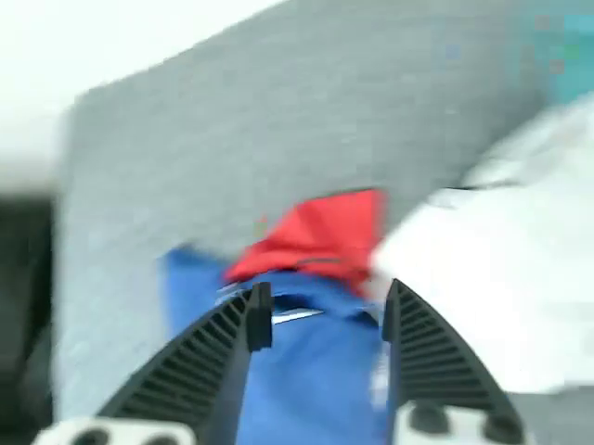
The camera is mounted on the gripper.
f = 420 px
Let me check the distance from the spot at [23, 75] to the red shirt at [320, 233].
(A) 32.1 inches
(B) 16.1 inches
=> (B)
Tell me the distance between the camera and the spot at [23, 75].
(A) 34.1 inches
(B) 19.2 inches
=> (B)
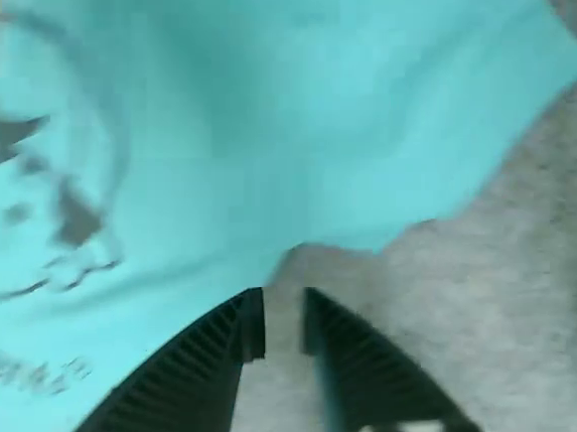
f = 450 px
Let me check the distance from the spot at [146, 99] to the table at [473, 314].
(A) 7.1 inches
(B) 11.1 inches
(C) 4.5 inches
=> (A)
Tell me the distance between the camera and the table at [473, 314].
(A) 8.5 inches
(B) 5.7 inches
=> (A)
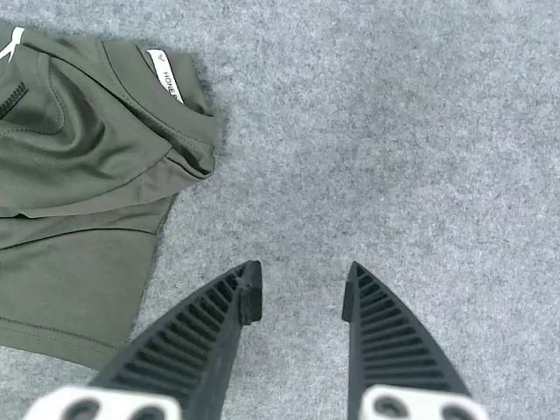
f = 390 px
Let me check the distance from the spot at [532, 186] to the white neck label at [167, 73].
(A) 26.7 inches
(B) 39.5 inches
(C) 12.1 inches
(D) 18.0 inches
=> (C)
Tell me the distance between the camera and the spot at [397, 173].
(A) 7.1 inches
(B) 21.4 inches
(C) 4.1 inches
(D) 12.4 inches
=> (D)
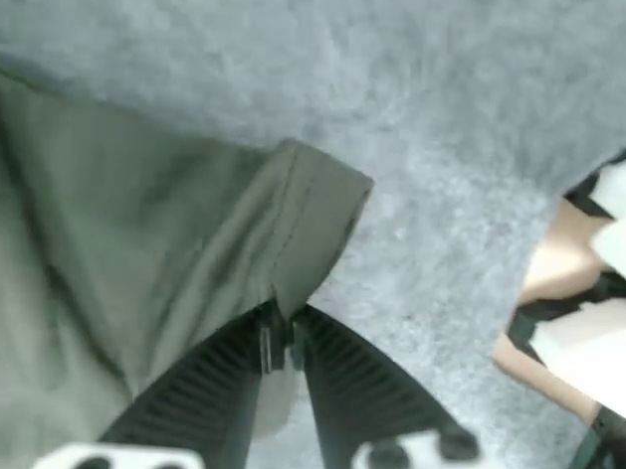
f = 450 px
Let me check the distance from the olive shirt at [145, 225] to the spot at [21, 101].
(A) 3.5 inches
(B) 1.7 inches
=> (B)
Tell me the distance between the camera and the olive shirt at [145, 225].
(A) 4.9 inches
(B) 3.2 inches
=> (A)
